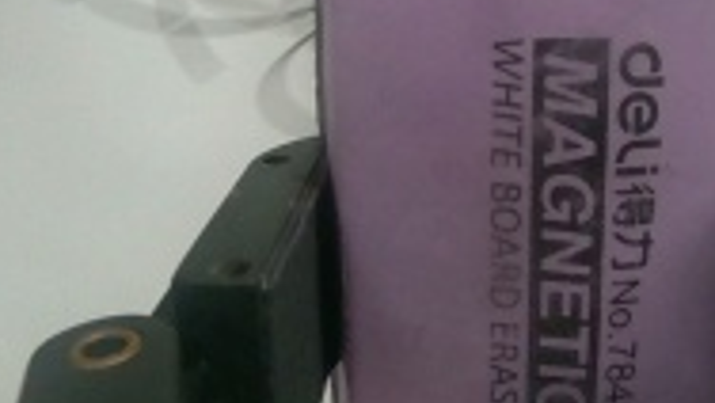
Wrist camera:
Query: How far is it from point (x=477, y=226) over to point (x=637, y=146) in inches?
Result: 0.7 inches.
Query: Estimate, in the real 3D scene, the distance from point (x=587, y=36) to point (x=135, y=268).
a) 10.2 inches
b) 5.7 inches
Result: b)
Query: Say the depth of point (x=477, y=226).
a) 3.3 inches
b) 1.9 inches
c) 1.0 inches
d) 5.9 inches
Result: a)
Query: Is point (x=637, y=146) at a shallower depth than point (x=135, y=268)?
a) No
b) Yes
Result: b)
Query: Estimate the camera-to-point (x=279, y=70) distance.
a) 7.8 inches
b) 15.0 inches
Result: a)
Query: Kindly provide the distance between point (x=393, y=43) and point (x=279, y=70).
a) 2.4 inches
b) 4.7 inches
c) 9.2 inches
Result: b)
